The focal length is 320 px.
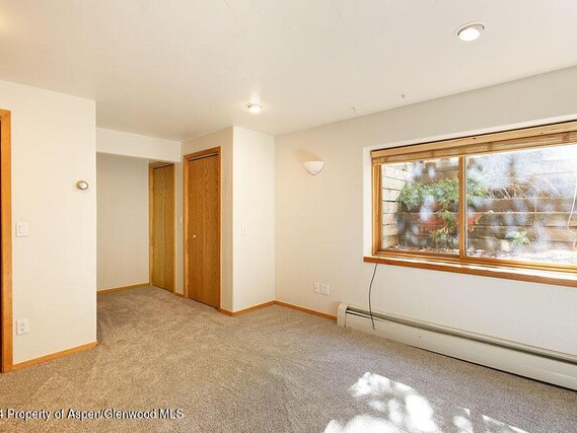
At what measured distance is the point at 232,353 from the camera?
9.51ft

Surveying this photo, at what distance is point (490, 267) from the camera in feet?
9.16

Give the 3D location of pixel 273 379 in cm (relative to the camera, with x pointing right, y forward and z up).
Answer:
(-12, 244, -126)

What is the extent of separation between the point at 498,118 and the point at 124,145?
4.17 m

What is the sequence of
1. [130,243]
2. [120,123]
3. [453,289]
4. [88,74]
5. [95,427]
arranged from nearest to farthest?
1. [95,427]
2. [88,74]
3. [453,289]
4. [120,123]
5. [130,243]

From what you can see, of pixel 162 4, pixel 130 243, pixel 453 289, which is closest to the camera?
pixel 162 4

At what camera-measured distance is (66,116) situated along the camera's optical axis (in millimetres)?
2888

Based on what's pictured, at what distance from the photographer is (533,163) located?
265 centimetres

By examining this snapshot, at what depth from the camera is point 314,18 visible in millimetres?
1755

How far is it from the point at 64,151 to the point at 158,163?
2414 mm

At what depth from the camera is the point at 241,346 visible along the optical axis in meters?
3.05

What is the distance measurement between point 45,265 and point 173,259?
7.40 feet

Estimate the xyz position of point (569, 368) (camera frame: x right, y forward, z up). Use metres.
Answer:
(2.01, 2.26, -1.09)

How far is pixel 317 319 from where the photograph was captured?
3803 mm

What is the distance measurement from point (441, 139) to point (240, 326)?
2871mm

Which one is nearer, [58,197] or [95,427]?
[95,427]

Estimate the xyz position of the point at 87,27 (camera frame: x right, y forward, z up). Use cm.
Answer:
(-115, 183, 108)

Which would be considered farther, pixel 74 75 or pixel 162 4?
pixel 74 75

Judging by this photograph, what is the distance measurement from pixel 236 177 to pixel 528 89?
2984 mm

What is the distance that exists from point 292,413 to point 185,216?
3312 millimetres

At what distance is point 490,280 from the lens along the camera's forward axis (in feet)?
8.85

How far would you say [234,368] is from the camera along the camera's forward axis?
8.58ft

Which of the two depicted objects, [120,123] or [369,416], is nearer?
[369,416]
